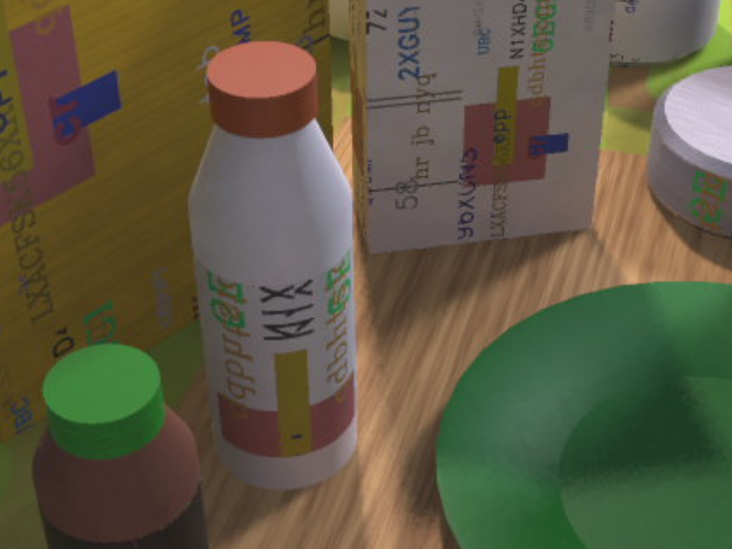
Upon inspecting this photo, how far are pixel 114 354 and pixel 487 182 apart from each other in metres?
0.21

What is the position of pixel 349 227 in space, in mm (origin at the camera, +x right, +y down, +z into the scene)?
(-5, -14, 421)

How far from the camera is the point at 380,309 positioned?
534mm

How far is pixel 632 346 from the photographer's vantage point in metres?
0.50

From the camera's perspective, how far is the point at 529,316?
0.51 m

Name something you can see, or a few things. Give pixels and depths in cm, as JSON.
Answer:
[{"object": "bottle", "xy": [275, 273], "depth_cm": 40.9}, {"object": "plate", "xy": [705, 485], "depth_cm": 45.9}]

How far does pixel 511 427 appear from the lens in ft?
1.54

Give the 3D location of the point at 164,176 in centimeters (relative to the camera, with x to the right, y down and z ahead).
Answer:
(-6.8, -3.3, 48.4)

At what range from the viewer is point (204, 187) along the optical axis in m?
0.41

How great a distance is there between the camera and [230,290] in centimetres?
41.6

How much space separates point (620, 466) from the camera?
1.527 ft

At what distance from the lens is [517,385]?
484mm
